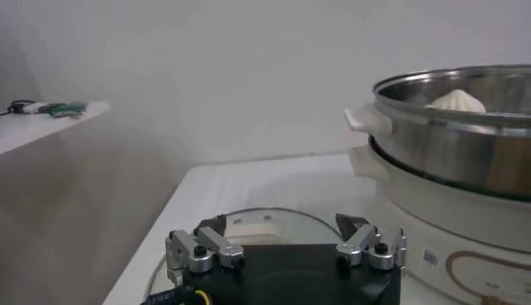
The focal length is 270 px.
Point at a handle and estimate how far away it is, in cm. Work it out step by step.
Pixel: (367, 121)
Opposite edges: (347, 119), (390, 119)
Span in the image = 390 - 347 = 43 px
Real span: about 4.9 cm
Distance = focal length * real span / span in the image = 270 * 4.9 / 43 = 30.8 cm
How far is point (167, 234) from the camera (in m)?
0.475
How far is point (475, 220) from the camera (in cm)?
25.1
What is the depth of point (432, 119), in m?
0.252
